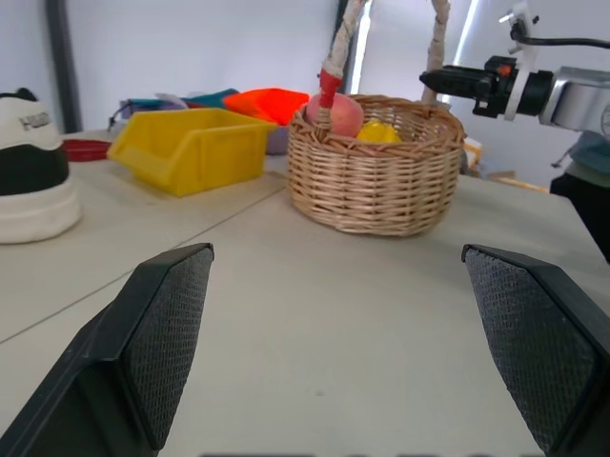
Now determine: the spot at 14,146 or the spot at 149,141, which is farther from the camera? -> The spot at 149,141.
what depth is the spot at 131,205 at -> The camera is 41.6 cm from the spot at 131,205.
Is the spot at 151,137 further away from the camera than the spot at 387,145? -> Yes
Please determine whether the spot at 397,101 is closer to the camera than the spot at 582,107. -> No
